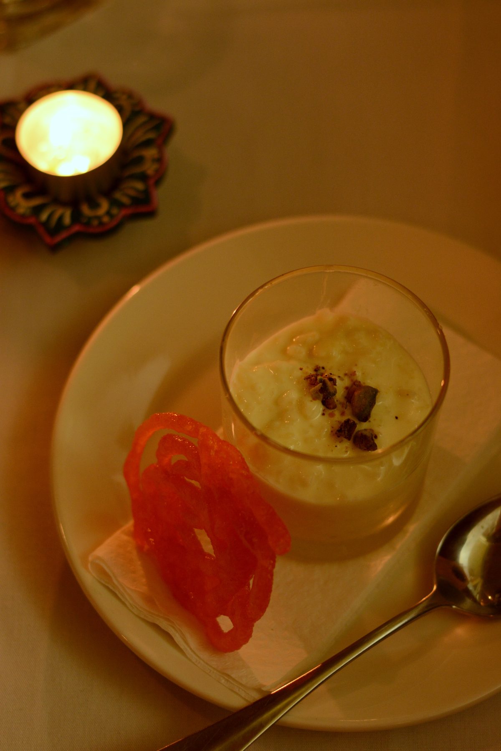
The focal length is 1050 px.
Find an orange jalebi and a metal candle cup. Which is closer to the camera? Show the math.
Orange jalebi: at (198, 516), depth ≈ 31.0 cm
Metal candle cup: at (71, 143), depth ≈ 41.4 cm
Compare the depths: 31.0 < 41.4
Closer: orange jalebi
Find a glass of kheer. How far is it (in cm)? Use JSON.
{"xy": [335, 401], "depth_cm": 31.9}
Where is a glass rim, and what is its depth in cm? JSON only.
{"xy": [313, 456], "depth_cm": 28.9}
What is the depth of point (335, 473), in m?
0.304
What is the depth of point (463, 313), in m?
0.367
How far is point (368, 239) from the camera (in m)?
0.378
